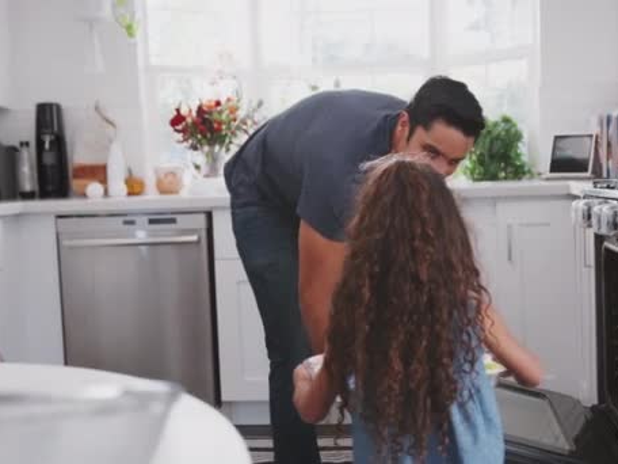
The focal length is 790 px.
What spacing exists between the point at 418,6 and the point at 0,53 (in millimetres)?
1852

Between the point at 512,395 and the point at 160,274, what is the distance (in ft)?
4.43

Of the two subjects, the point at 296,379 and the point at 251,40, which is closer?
the point at 296,379

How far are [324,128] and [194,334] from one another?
1639 millimetres

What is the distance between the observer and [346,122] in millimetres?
1495

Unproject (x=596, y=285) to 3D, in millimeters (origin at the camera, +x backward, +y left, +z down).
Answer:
(-2487, -920, 171)

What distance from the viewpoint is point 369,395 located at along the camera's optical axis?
110 centimetres

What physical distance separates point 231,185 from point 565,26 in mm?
1998

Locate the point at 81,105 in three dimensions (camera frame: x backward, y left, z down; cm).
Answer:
(-355, 100, -56)

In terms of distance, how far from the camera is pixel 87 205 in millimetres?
2940

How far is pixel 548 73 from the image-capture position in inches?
130

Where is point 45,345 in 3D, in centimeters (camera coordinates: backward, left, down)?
(-306, 100, 43)

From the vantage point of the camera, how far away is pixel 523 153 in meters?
3.45

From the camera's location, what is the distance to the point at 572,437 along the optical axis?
2.27 m

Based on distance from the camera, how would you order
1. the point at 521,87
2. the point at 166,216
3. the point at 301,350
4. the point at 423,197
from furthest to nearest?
the point at 521,87 → the point at 166,216 → the point at 301,350 → the point at 423,197

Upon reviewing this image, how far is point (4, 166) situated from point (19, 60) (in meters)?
0.48

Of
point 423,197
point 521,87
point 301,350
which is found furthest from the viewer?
point 521,87

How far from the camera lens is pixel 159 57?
3707 mm

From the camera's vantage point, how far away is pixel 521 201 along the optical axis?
278 cm

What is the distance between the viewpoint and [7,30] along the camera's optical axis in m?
3.52

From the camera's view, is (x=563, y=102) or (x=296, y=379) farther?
(x=563, y=102)

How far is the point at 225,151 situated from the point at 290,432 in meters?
1.78

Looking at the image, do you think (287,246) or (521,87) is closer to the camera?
(287,246)
